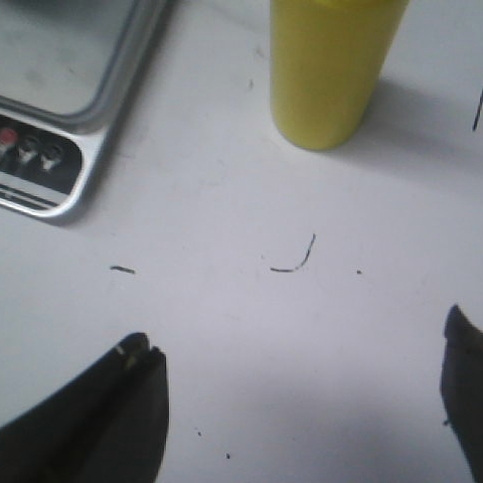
The side-to-side move that centers the gripper on the scale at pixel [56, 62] is 144 millimetres left.
The lateral offset of the yellow bottle from the gripper fingertips is 12 millimetres right.
The axial distance from the jaws to the scale is 213 millimetres.
